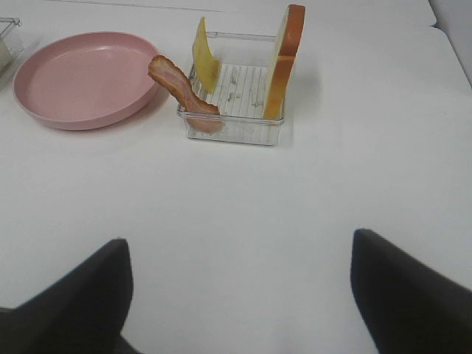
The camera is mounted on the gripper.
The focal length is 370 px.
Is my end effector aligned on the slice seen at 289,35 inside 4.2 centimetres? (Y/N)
N
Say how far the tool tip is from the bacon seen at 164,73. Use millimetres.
366
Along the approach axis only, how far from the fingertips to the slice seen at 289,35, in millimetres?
349
